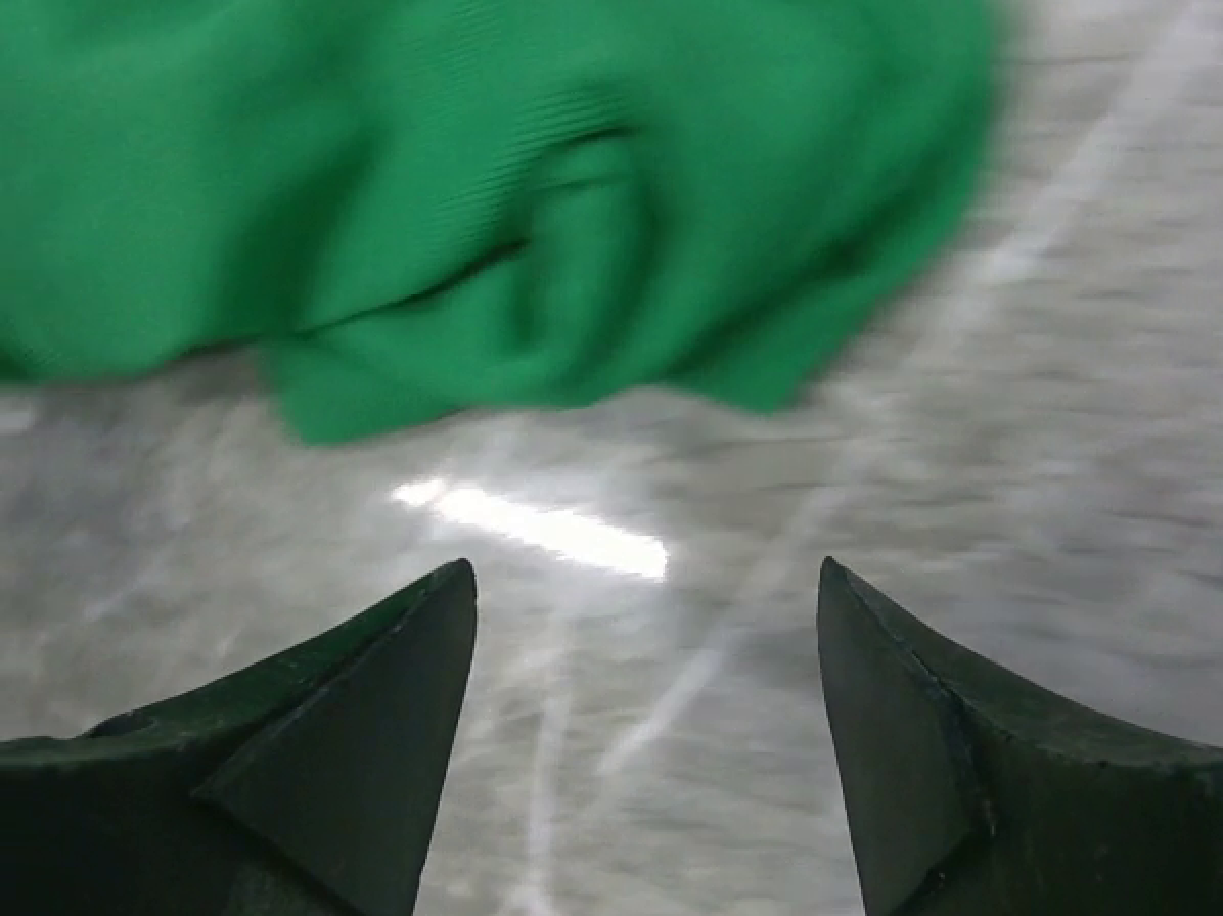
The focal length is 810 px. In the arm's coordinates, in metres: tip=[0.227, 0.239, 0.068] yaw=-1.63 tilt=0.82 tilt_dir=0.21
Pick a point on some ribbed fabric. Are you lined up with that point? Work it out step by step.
Ribbed fabric: at (446, 203)
Where the gripper would land if lowered straight down: (717, 539)
Gap right in the picture ≈ -0.048 m
Gap up in the picture ≈ 0.076 m
Picture right, in the arm's axes = (cos(yaw), sin(yaw)) = (cos(-1.63), sin(-1.63)) = (-0.059, -0.998)
Picture up, in the arm's axes = (-sin(yaw), cos(yaw)) = (0.998, -0.059)
Move = gap right × picture right + gap up × picture up = -0.048 × (-0.059, -0.998) + 0.076 × (0.998, -0.059) = (0.079, 0.043) m
New position = tip + move = (0.227, 0.239) + (0.079, 0.043) = (0.306, 0.282) m
Distance to move = √(0.079² + 0.043²) = 0.090 m
Lined up (within 0.02 m)? 0.090 ≥ 0.02, so no
